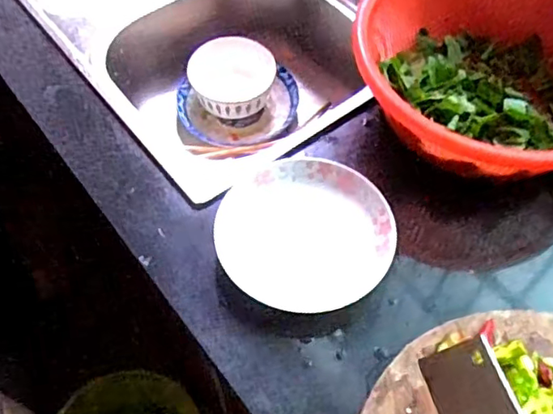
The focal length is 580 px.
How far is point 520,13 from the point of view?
2.300 feet

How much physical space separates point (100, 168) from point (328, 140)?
260 millimetres

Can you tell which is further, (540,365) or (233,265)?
(233,265)

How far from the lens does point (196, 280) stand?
0.575 metres

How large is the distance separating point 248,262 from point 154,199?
14.2 centimetres

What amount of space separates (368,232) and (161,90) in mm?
446

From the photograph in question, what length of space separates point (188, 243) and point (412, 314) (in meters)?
0.232

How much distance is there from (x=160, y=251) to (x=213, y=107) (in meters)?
0.334

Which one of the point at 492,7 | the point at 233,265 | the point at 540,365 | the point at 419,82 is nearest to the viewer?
the point at 540,365

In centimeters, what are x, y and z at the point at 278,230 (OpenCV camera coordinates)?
(0.2, 2.4, 58.9)

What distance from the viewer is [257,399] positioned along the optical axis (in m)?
0.509

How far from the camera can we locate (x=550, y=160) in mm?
564

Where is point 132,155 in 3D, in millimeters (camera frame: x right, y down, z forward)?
(-163, -58, 663)

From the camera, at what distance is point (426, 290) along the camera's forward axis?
0.567 m

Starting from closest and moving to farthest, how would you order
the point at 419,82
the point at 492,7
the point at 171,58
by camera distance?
1. the point at 419,82
2. the point at 492,7
3. the point at 171,58

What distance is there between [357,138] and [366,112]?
1.82 inches

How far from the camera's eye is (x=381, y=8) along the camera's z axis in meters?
0.765

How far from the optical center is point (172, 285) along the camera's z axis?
1.878 feet

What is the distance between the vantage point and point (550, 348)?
1.682ft

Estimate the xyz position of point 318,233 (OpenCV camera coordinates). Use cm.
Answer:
(4.2, 2.7, 59.0)

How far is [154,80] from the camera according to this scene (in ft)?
2.845

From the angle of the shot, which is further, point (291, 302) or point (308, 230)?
point (308, 230)
